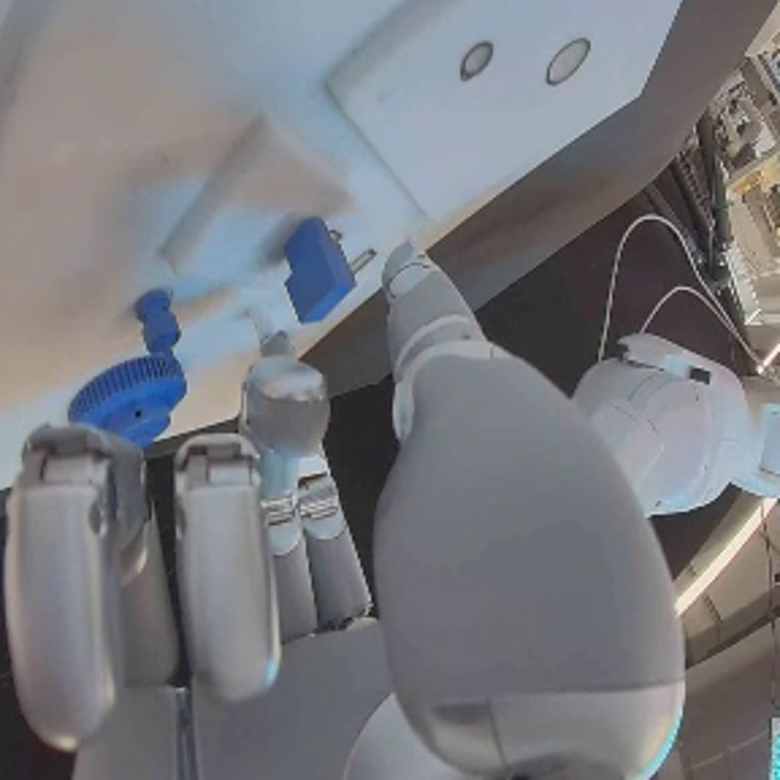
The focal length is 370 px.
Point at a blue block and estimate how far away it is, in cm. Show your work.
Location: (318, 283)
Edge pixels: (295, 234), (332, 309)
Span in pixels = √((332 - 295)² + (309 - 234)²) = 84 px
True span ≈ 2.8 cm
Depth = focal length · true span / span in pixels = 370 · 2.8 / 84 = 12.3 cm
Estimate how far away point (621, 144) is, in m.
0.245
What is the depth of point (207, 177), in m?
0.089
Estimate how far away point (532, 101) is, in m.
0.124
